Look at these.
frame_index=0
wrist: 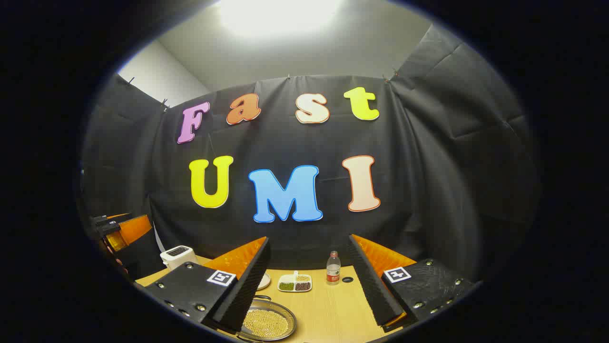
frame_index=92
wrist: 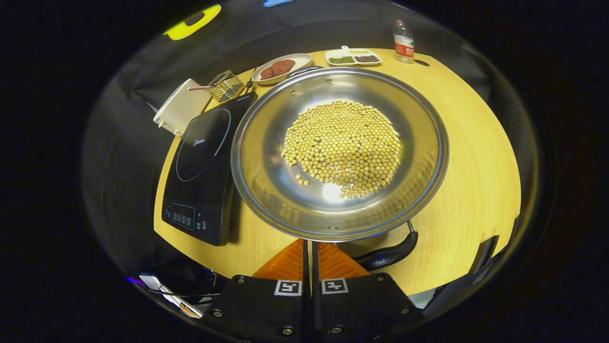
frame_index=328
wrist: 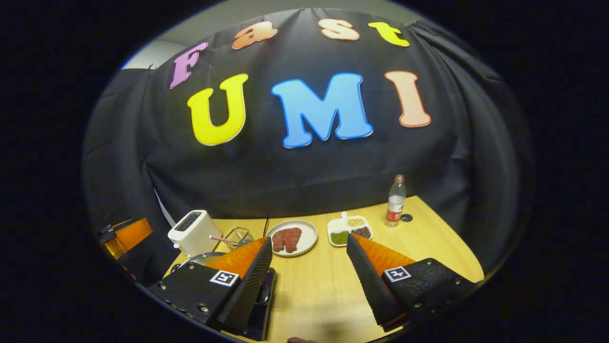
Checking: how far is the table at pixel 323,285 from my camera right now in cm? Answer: 33.0 cm
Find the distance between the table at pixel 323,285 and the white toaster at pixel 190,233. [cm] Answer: 47.5 cm
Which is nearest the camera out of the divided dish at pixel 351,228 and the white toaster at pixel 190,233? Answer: the white toaster
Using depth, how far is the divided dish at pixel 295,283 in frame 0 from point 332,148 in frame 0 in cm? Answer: 78.1 cm
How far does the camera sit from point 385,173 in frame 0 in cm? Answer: 71.2 cm
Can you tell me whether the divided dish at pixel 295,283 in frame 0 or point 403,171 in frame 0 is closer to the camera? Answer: the divided dish at pixel 295,283 in frame 0
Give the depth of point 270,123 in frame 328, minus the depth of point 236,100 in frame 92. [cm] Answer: 23.9 cm
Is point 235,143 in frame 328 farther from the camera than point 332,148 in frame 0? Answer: no
